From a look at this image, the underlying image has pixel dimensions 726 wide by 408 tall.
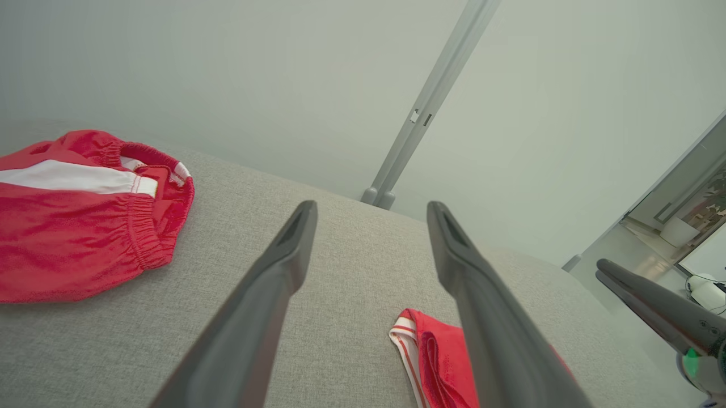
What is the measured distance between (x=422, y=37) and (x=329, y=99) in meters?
0.25

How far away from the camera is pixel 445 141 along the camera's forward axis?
29.32 inches

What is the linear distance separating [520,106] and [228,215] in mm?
746

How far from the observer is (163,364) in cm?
17.3

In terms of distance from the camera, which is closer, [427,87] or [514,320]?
[514,320]

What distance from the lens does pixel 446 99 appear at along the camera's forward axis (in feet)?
2.25

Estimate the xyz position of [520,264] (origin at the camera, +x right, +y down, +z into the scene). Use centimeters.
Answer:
(30.0, 13.6, 51.9)

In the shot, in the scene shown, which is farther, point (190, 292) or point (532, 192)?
point (532, 192)

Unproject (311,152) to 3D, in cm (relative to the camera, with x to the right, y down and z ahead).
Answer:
(-13.4, -10.6, 70.8)

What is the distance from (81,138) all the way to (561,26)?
2.913ft

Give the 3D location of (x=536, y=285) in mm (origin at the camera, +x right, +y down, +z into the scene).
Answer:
(303, 162, 473)

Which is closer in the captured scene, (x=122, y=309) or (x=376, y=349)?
(x=122, y=309)

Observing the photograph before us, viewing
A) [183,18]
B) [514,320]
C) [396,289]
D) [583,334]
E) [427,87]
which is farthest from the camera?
[427,87]

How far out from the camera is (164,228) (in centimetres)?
24.2

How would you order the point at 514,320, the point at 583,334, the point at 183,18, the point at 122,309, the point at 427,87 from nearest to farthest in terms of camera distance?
the point at 514,320 → the point at 122,309 → the point at 583,334 → the point at 183,18 → the point at 427,87

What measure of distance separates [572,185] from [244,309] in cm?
108.4

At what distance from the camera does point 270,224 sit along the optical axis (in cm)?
31.6

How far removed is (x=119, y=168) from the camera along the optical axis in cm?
24.0

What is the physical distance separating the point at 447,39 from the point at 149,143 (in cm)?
60.7

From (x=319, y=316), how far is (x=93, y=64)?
2.222 ft

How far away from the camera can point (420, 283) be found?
340 millimetres

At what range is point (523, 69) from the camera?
26.29 inches

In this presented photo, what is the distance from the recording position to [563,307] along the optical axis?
0.45m
